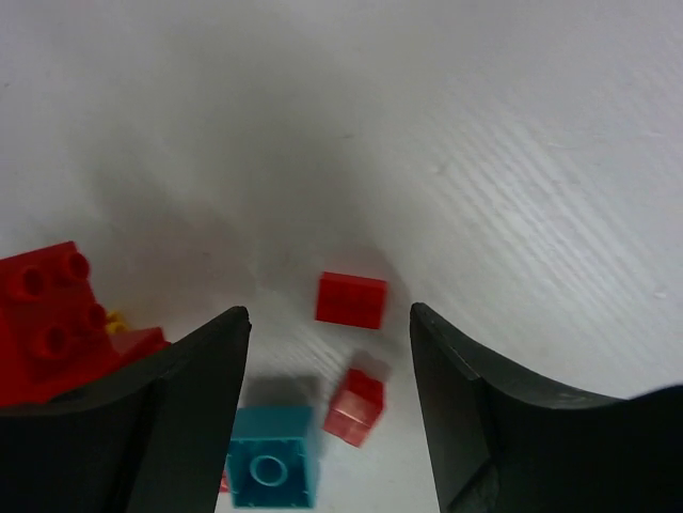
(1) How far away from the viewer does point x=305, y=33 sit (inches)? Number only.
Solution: 5.4
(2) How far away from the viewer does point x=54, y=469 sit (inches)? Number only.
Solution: 2.1
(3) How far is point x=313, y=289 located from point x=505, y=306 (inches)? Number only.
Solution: 2.8
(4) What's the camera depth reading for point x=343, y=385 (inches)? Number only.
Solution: 6.3
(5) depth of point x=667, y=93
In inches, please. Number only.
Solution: 5.2
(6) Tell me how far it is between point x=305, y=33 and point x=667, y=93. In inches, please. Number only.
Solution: 4.6
